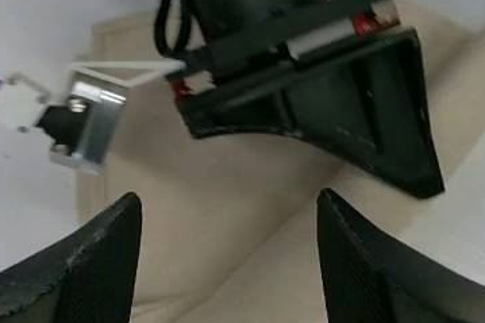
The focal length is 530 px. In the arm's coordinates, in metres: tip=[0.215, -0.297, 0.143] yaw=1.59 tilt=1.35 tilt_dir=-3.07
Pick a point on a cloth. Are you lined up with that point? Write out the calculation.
Cloth: pixel (227, 283)
Where the gripper would land if it went straight down: (291, 285)
Gap right in the picture ≈ -0.034 m
Gap up in the picture ≈ 0.004 m
Picture right, in the arm's axes = (cos(yaw), sin(yaw)) = (cos(1.59), sin(1.59)) = (-0.019, 1.000)
Picture up, in the arm's axes = (-sin(yaw), cos(yaw)) = (-1.000, -0.019)
Move = gap right × picture right + gap up × picture up = -0.034 × (-0.019, 1.000) + 0.004 × (-1.000, -0.019) = (-0.003, -0.034) m
New position = tip + move = (0.215, -0.297) + (-0.003, -0.034) = (0.212, -0.331) m
Length of the move = √((-0.003)² + (-0.034)²) = 0.034 m
Lined up (within 0.02 m)? 0.034 ≥ 0.02, so no
